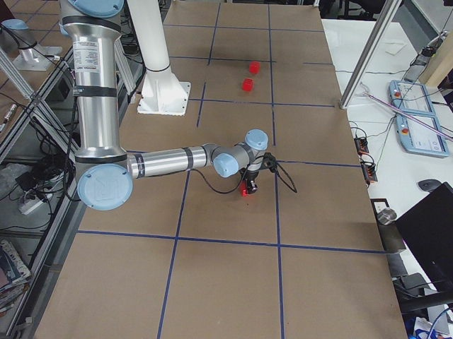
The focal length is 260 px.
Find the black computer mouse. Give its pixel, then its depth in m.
(429, 185), 1.258 m
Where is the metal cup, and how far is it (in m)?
(386, 216), 1.085 m
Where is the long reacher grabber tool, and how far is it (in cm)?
(382, 102), 161.7 cm
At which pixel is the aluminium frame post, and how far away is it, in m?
(388, 10), 1.019 m
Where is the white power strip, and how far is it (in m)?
(30, 202), 1.890 m
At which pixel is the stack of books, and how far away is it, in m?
(19, 277), 1.547 m
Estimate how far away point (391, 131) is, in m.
1.483
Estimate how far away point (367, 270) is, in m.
0.953
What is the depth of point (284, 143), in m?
1.304
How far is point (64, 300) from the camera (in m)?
0.898
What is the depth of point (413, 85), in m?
1.748
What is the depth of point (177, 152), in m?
0.862
